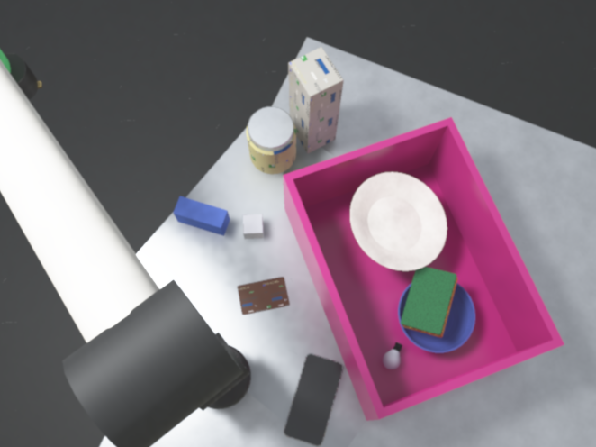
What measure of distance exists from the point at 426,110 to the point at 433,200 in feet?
0.749

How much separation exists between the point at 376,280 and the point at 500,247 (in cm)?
23.1

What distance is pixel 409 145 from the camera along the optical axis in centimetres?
109.7

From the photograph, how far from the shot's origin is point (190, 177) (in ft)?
6.500

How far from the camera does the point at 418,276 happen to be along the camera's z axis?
1101 mm

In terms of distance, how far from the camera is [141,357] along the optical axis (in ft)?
1.326

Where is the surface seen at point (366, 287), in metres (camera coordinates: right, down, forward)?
(0.123, 0.115, 1.163)

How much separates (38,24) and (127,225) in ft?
2.550

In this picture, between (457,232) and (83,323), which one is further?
(457,232)

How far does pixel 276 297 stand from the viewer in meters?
1.159

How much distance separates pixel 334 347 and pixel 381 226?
8.85 inches

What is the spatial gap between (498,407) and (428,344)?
0.156 metres

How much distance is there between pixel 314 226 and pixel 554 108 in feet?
4.012

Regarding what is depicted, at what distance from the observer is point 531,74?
209.3 centimetres

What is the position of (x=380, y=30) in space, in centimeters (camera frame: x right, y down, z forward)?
(27.3, -64.1, 213.9)

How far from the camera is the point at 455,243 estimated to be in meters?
1.188

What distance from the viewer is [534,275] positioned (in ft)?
3.859

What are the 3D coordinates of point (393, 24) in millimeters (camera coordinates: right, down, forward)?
(319, -661, 2146)

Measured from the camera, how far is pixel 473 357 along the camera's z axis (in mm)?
1128
